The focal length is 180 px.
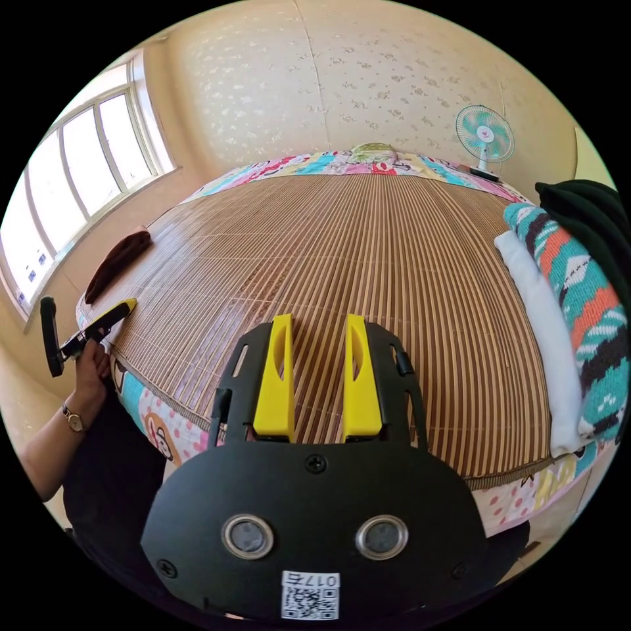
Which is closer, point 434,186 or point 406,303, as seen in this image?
point 406,303

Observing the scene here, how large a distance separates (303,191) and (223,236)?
26.8cm

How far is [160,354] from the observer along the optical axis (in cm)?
18.1

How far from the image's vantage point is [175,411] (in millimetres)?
137

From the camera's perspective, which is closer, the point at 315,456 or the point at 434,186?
the point at 315,456

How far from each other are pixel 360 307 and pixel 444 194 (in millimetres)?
502

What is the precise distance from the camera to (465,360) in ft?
0.425

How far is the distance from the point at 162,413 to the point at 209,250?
30.2 centimetres

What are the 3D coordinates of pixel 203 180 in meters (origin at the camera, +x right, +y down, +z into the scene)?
(-1.078, -1.357, 1.246)

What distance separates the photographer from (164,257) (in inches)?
14.23

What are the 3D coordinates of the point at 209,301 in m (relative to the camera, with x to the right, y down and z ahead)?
(-0.143, -0.029, 0.221)

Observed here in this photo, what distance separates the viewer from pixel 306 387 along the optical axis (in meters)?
0.140

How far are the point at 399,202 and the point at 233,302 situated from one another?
0.390 meters

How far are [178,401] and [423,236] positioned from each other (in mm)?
388

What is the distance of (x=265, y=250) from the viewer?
0.273m

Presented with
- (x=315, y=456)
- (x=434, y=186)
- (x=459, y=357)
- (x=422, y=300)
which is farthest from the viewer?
(x=434, y=186)

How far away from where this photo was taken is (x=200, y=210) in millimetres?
560

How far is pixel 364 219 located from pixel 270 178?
64.1cm

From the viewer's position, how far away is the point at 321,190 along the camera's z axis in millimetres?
432

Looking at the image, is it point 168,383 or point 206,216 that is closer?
point 168,383

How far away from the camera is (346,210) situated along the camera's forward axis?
32.7cm

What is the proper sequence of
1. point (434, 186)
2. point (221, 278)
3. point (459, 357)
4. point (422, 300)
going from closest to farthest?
point (459, 357), point (422, 300), point (221, 278), point (434, 186)

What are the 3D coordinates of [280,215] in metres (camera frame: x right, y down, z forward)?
(-0.077, -0.228, 0.352)
